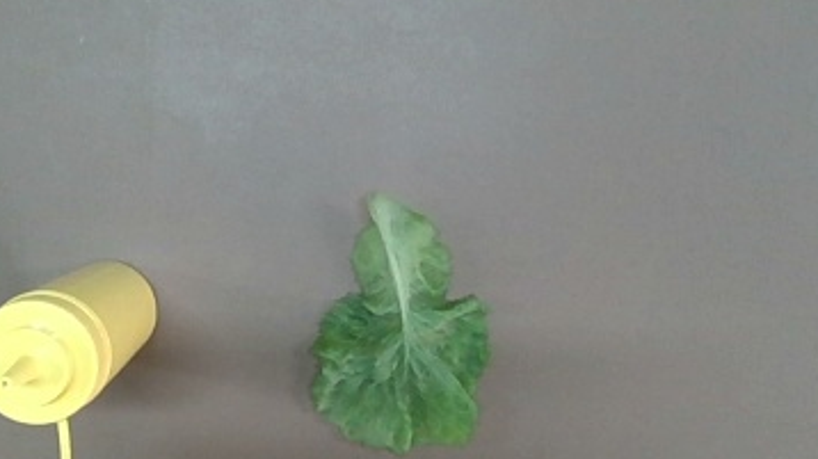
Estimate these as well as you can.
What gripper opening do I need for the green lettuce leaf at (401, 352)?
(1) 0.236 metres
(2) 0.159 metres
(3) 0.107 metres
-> 3
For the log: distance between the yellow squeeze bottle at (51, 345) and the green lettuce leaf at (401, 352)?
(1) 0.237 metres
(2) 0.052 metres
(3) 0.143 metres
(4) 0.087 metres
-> 1
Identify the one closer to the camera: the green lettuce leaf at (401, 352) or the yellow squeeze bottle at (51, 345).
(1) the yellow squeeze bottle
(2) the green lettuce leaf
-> 1
